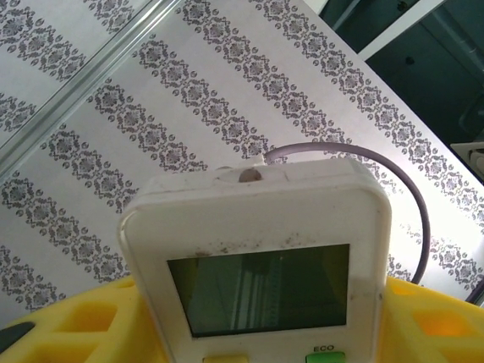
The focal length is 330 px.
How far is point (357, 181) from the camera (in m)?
0.063
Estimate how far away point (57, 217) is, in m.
0.691
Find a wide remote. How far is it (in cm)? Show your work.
Location: (258, 251)
Edges: (127, 262), (387, 262)
Size in pixels = 387 - 127 = 260 px
Actual size ~ 5.4 cm
Depth = focal length * actual size / size in pixels = 330 * 5.4 / 260 = 6.9 cm
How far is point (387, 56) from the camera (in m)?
1.967
